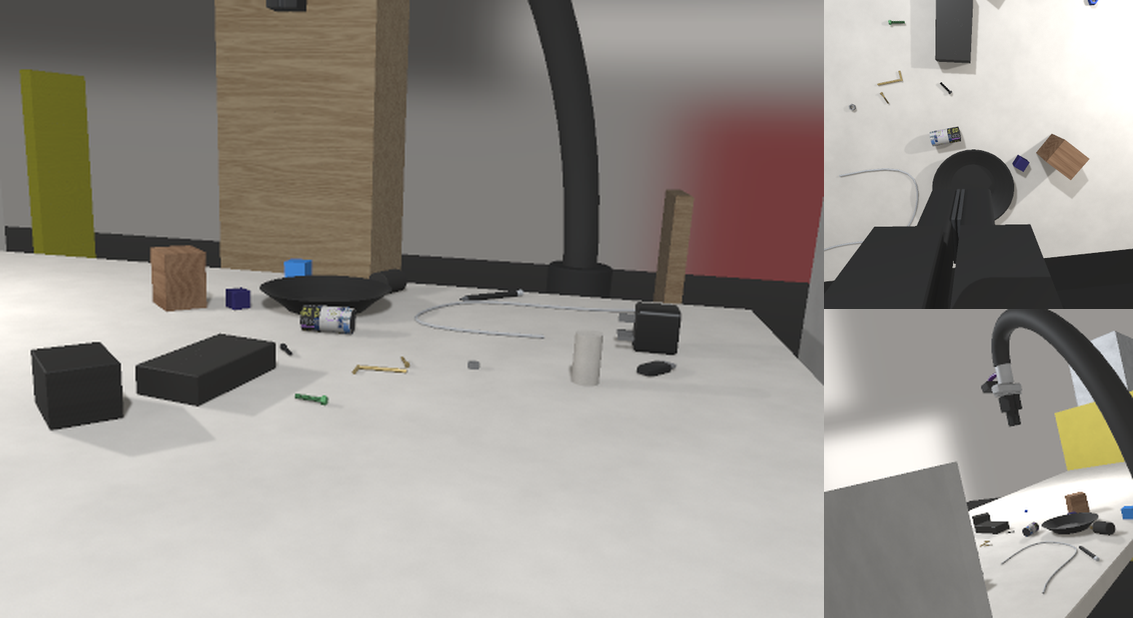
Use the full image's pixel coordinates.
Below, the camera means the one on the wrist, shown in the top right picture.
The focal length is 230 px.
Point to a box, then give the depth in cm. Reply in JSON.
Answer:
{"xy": [954, 24], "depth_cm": 35.2}

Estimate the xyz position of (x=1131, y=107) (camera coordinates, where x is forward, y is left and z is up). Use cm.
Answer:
(41.3, -26.7, 8.2)

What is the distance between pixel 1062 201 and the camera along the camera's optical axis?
45.2cm

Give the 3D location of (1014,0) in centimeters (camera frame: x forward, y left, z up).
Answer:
(36.7, -5.7, 24.4)

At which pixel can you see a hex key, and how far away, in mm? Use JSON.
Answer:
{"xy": [893, 81], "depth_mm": 388}

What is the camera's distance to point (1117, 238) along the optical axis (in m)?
0.475

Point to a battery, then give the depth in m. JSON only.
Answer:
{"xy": [945, 136], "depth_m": 0.390}

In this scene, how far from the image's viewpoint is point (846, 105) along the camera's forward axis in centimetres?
39.8

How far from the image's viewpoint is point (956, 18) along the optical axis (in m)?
0.350

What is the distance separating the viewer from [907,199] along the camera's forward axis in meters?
0.444

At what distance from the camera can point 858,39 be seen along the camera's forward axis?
374mm

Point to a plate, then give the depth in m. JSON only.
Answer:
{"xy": [977, 176], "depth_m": 0.432}

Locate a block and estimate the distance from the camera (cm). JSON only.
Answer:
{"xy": [1020, 163], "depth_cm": 41.1}

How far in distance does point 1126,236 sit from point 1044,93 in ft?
1.084

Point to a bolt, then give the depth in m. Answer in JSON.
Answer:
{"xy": [949, 91], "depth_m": 0.392}

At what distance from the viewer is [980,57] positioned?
386 mm

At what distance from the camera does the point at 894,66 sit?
385mm

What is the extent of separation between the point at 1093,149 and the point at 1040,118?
0.115 meters
